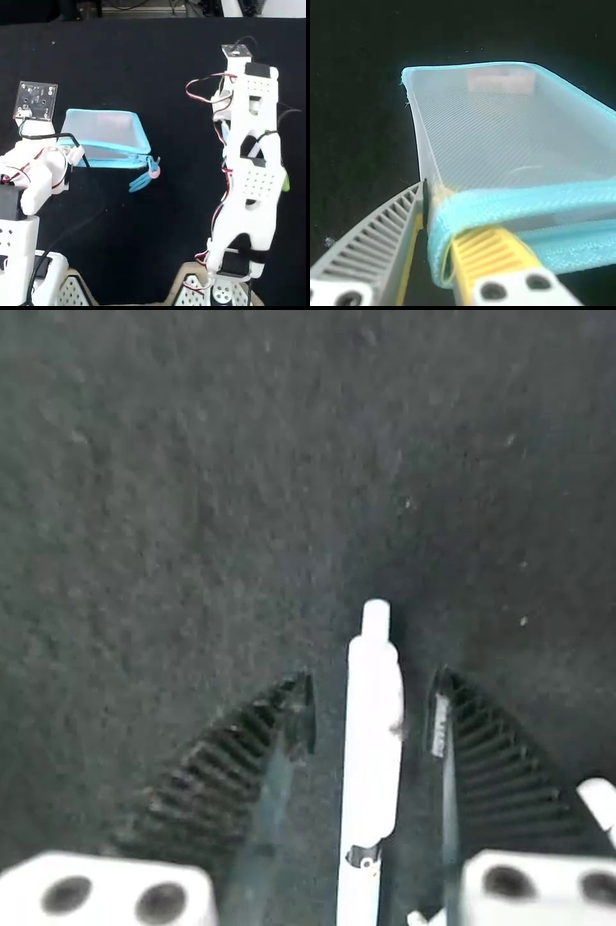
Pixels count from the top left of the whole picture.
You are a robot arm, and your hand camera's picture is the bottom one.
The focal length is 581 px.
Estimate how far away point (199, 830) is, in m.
0.087
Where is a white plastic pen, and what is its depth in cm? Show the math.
Location: (373, 735)
Endpoints: (344, 761), (400, 763)
Size in the image = sqrt((400 - 344)^2 + (763 - 761)^2) = 56 px
Physical size: about 1.2 cm
Depth = focal length * physical size / size in the image = 581 * 1.2 / 56 = 12.4 cm
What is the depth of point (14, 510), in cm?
13.0
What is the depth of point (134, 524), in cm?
13.0
